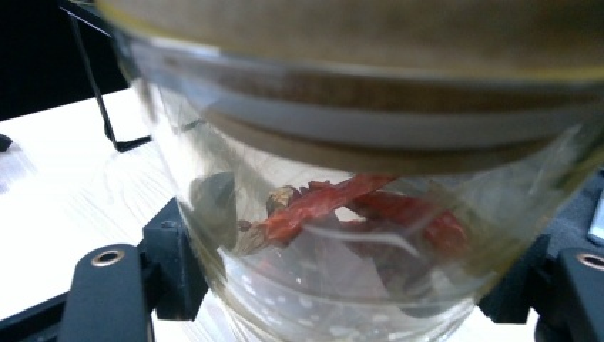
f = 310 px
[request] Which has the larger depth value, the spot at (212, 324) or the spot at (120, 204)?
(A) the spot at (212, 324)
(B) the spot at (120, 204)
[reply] (B)
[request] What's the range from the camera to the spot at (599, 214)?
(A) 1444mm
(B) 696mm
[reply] (A)
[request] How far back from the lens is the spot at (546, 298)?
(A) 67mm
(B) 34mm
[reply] (A)
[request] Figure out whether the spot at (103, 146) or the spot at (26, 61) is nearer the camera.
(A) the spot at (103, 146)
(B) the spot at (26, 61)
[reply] (A)
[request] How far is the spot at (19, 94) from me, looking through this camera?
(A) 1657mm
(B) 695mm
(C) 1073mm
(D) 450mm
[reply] (C)
